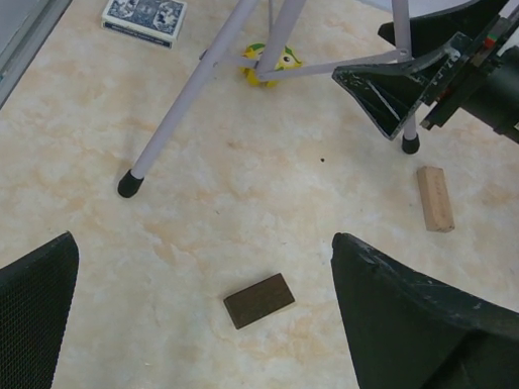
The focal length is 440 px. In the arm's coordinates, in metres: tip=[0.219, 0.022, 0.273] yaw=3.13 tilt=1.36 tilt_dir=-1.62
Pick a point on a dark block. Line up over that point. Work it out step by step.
Dark block: at (249, 304)
Spot straight below the gripper: (150, 348)
Offset right in the picture ~ 0.087 m
Offset up in the picture ~ 0.039 m
Picture right, in the arm's axes = (cos(yaw), sin(yaw)) = (cos(3.13), sin(3.13)) = (-1.000, 0.012)
Picture up, in the arm's axes = (-sin(yaw), cos(yaw)) = (-0.012, -1.000)
Move = offset right * picture right + offset up * picture up = 0.087 * (-1.000, 0.012) + 0.039 * (-0.012, -1.000) = (-0.087, -0.038) m
Goal = tip + move = (0.219, 0.022) + (-0.087, -0.038) = (0.132, -0.016) m
Length of the move = sqrt((-0.087)**2 + (-0.038)**2) = 0.095 m
Lined up to begin with (within 0.02 m)? 0.095 >= 0.02, so no
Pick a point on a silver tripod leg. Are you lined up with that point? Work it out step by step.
Silver tripod leg: at (130, 182)
Spot straight below the gripper: (150, 348)
Offset right in the picture ~ -0.030 m
Offset up in the picture ~ 0.148 m
Picture right, in the arm's axes = (cos(yaw), sin(yaw)) = (cos(3.13), sin(3.13)) = (-1.000, 0.012)
Picture up, in the arm's axes = (-sin(yaw), cos(yaw)) = (-0.012, -1.000)
Move = offset right * picture right + offset up * picture up = -0.030 * (-1.000, 0.012) + 0.148 * (-0.012, -1.000) = (0.028, -0.148) m
Goal = tip + move = (0.219, 0.022) + (0.028, -0.148) = (0.247, -0.126) m
Length of the move = sqrt(0.028**2 + (-0.148)**2) = 0.151 m
Lined up (within 0.02 m)? 0.151 >= 0.02, so no
